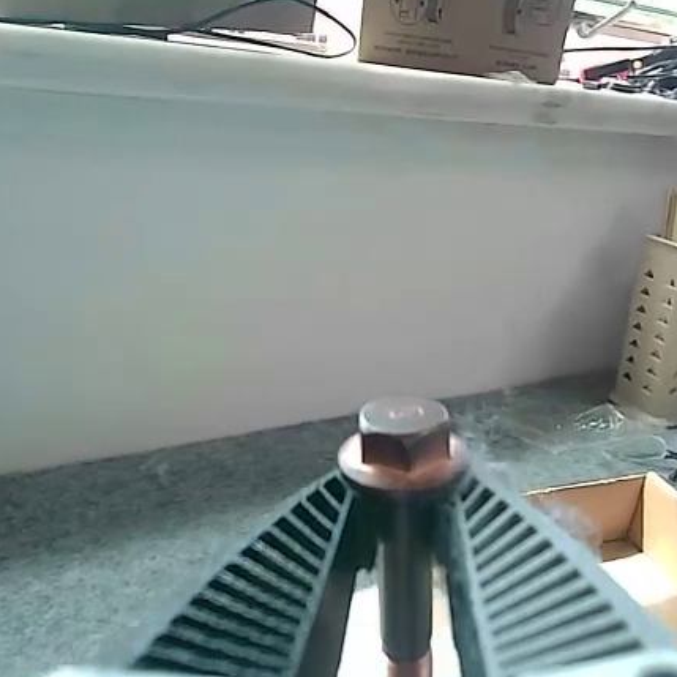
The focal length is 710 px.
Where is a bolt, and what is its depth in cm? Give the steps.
Position in the image: (403, 431)
Endpoints: (360, 434), (450, 434)
Span in pixels = 450 − 360 = 90 px
Real span ≈ 1.6 cm
Distance = focal length × real span / span in pixels = 710 × 1.6 / 90 = 12.6 cm
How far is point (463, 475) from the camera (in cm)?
12.2
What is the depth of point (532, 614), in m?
0.09
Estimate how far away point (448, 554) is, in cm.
11.1
